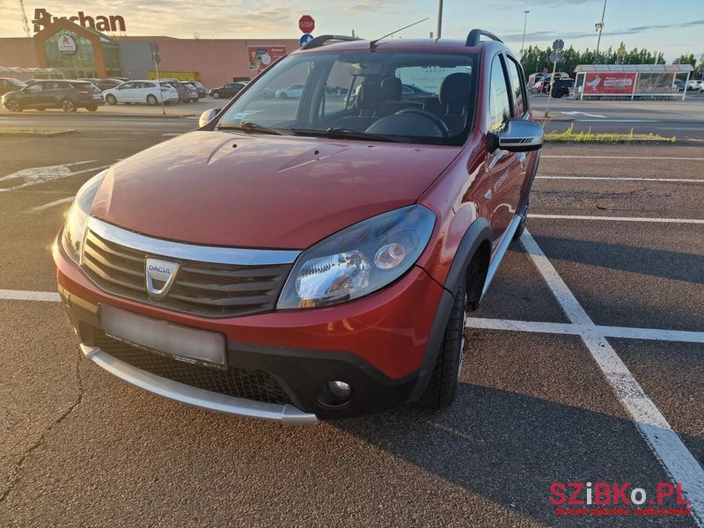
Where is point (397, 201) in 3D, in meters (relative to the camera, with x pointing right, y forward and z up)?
(0.18, 1.93, 0.25)

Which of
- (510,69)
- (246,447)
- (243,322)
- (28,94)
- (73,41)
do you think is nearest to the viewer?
(243,322)

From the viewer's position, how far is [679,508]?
185 centimetres

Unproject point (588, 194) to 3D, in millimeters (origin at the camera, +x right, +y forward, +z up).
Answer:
(3350, 6898, 979)

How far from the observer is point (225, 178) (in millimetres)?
2186

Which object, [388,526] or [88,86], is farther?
[88,86]

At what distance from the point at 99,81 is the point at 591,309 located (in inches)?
1509

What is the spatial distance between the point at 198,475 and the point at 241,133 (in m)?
1.98

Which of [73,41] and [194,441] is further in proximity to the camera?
[73,41]

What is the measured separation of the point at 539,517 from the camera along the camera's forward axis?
1828mm

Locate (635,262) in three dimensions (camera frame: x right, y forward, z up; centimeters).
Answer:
(255, 437, 1)

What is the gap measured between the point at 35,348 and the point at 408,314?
7.83 feet

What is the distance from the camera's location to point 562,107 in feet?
83.8

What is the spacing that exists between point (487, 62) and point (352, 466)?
254 centimetres

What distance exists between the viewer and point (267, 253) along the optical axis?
174 cm

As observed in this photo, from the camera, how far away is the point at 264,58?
4575 cm

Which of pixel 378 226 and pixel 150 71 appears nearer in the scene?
pixel 378 226

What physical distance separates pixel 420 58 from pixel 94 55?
5302 cm

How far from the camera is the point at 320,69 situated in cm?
356

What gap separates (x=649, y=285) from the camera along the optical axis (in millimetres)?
3891

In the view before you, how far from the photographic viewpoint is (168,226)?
74.2 inches

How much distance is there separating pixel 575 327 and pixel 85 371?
9.86 ft

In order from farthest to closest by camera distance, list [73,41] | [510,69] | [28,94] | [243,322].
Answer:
[73,41] > [28,94] > [510,69] > [243,322]
